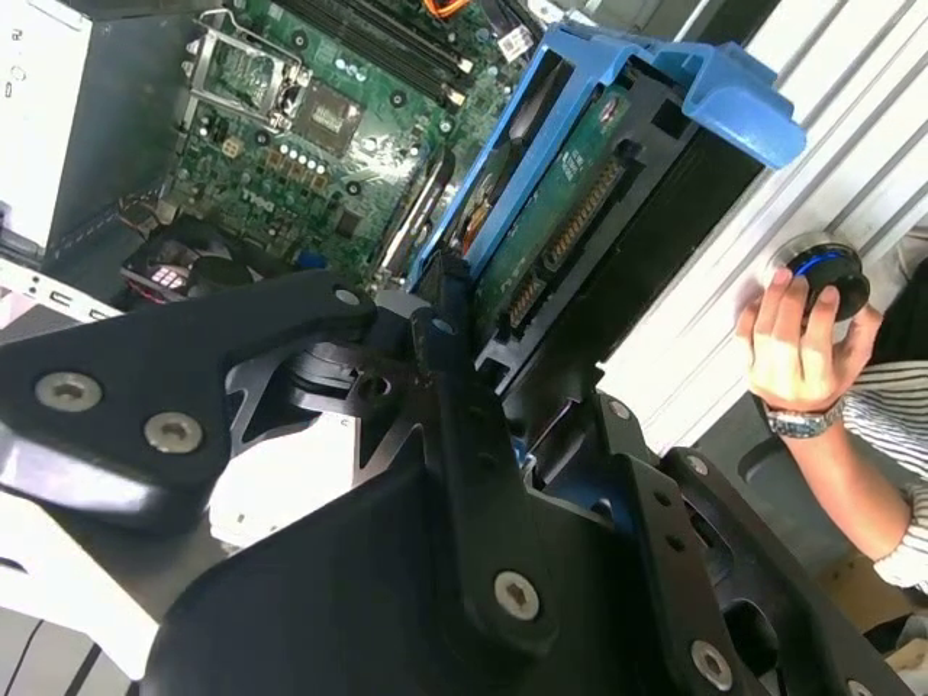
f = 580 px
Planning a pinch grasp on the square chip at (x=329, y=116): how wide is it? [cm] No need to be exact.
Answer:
4 cm
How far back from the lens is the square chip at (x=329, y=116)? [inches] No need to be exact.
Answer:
16 in
